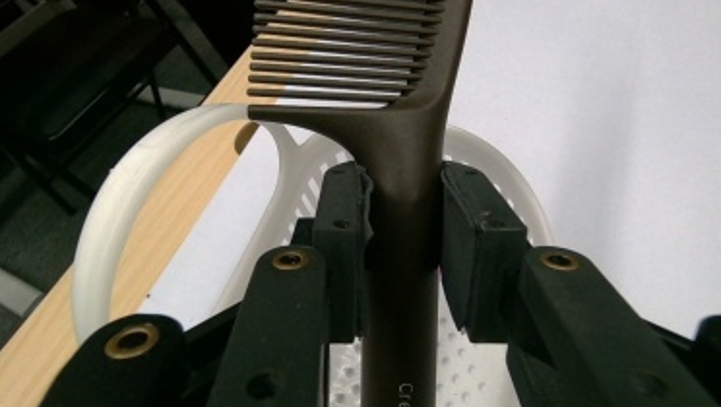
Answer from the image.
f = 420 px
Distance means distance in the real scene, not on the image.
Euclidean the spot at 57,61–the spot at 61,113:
19.1 cm
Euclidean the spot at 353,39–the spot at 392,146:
2.7 cm
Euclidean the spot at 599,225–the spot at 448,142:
11.9 cm
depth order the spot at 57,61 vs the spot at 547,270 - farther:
the spot at 57,61
